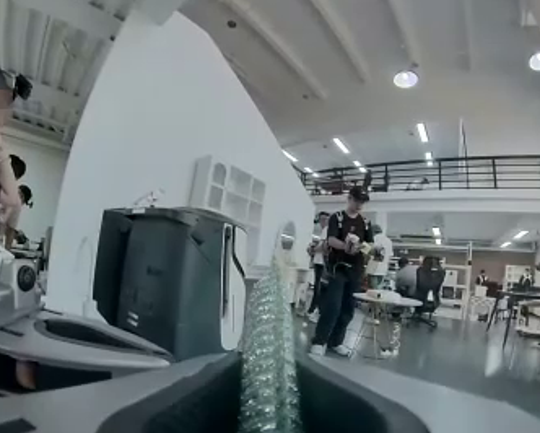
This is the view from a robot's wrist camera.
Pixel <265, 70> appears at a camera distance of 5.63 meters.
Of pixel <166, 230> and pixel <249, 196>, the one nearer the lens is pixel <166, 230>.
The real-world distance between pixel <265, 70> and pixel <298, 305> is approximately 5.44 meters.
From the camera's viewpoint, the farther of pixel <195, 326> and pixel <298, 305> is pixel <298, 305>.
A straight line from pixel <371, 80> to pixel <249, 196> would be 4.99 meters long.
